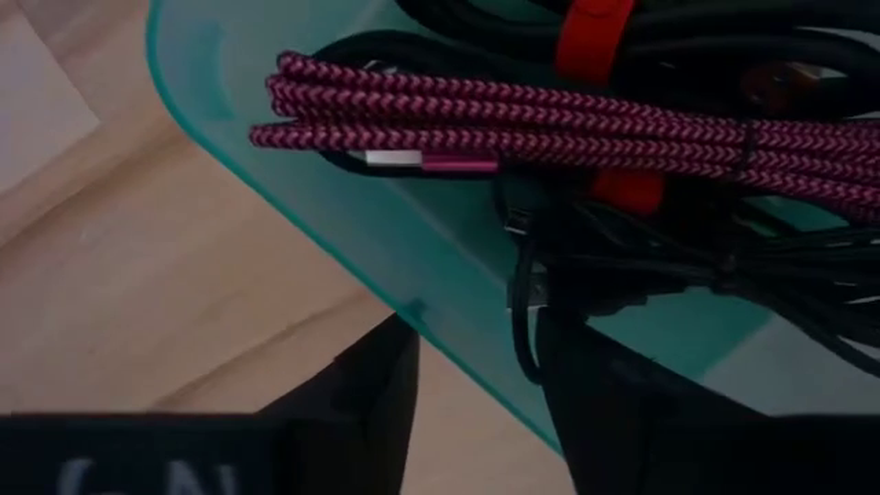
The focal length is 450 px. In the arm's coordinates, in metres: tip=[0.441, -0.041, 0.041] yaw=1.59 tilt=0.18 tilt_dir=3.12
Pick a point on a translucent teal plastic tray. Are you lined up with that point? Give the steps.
Translucent teal plastic tray: at (410, 233)
Spot straight below the gripper: (471, 283)
Gap right in the image ≈ -0.021 m
Gap up in the image ≈ 0.017 m
Image right, in the arm's axes = (cos(yaw), sin(yaw)) = (cos(1.59), sin(1.59)) = (-0.019, 1.000)
Image up, in the arm's axes = (-sin(yaw), cos(yaw)) = (-1.000, -0.019)
Move = gap right × image right + gap up × image up = -0.021 × (-0.019, 1.000) + 0.017 × (-1.000, -0.019) = (-0.017, -0.021) m
New position = tip + move = (0.441, -0.041) + (-0.017, -0.021) = (0.424, -0.062) m
Distance to move = √((-0.017)² + (-0.021)²) = 0.027 m
Lined up (within 0.02 m)? 0.027 ≥ 0.02, so no
